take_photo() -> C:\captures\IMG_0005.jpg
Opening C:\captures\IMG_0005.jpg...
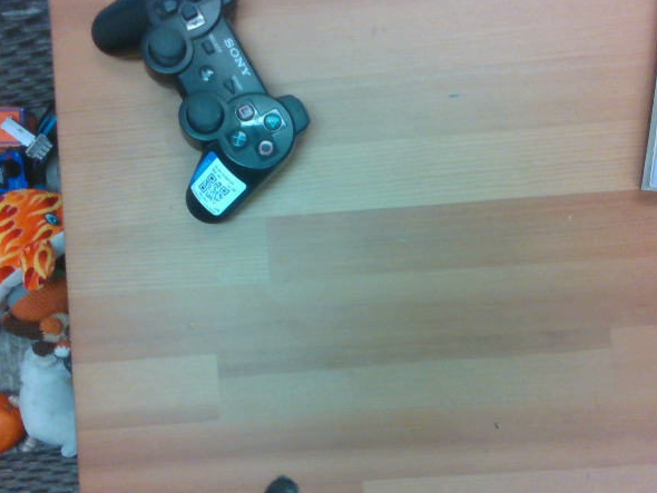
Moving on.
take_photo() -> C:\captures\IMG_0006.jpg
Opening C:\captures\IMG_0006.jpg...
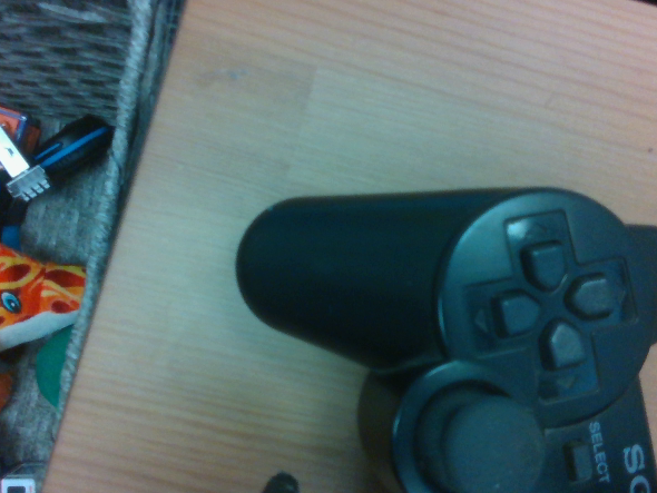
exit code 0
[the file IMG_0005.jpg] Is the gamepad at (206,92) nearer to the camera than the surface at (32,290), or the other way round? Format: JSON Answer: {"estimate": "gamepad at (206,92)"}
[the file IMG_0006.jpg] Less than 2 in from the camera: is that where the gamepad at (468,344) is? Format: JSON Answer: {"estimate": false}
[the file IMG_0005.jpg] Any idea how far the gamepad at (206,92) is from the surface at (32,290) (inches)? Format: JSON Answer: {"estimate_in": 21.9}
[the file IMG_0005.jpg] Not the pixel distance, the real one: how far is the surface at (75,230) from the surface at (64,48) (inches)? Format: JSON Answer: {"estimate_in": 4.8}
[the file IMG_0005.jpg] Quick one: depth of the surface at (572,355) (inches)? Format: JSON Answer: {"estimate_in": 17.3}
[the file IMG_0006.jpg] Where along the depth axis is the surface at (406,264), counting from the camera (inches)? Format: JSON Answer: {"estimate_in": 5.2}
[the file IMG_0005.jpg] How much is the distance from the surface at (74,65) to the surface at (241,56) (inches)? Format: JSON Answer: {"estimate_in": 4.9}
